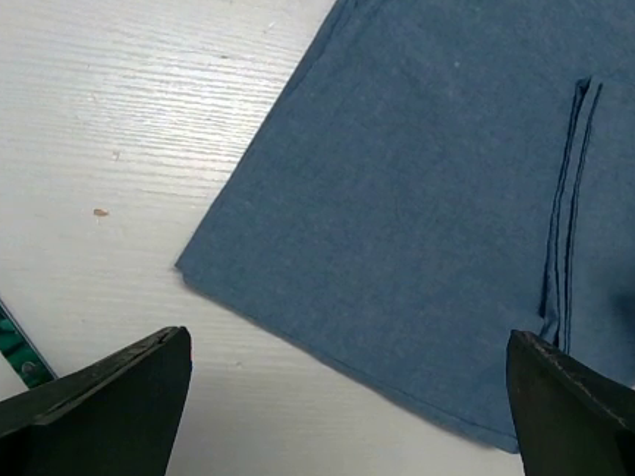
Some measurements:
Find the depth of the surface at 318,24. Give it in metres. Round it.
0.32
Is distance camera to the surface at 439,331 smaller than 0.7 metres?
yes
Depth estimate for the surface at 568,136, please. Give it in metres. Round it.
0.35
How far back from the lens is the surface at 291,155? Give it in metres. Round it.
0.32
distance camera the surface at 192,387
Give it in metres. Round it.
0.31
Give the depth of the surface at 195,38 relative to the camera. Give it in metres. Round it.
0.31
Estimate the camera's range to the surface at 492,38. Give it in metres. Round it.
0.34
